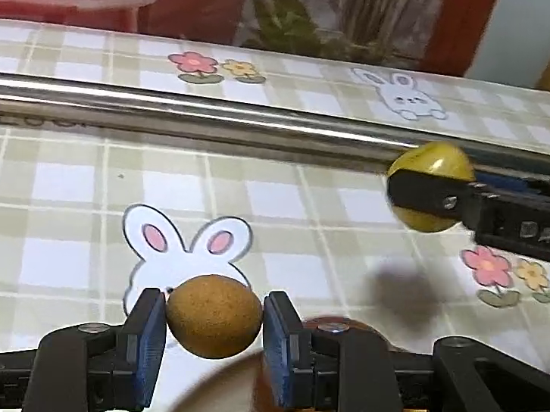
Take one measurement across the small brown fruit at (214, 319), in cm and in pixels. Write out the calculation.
Real span ~ 2.2 cm
Edges: (214, 275), (214, 358)
Span in the image = 358 - 275 = 83 px
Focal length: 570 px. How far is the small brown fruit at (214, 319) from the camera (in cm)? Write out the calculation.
Depth = focal length * real span / span in the image = 570 * 2.2 / 83 = 15.1 cm
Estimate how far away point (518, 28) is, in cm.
104.9
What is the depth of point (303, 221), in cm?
35.6
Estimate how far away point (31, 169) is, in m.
0.34
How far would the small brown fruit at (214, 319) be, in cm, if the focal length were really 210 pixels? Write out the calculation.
Depth = focal length * real span / span in the image = 210 * 2.2 / 83 = 5.6 cm
